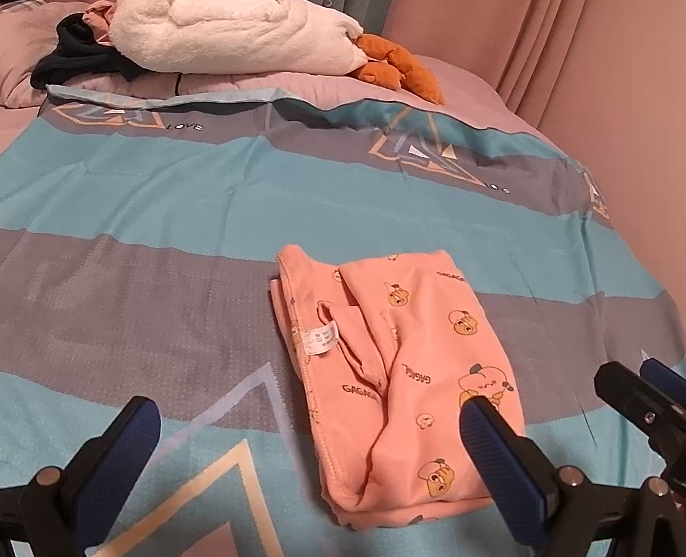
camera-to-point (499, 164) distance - 70.3 cm
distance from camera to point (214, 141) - 48.3 cm
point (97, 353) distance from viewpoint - 21.3 cm
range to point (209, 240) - 33.1 cm
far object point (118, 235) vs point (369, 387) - Point (118, 235)
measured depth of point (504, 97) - 137.3 cm
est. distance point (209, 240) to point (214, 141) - 23.4 cm
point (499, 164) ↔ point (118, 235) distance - 71.9 cm
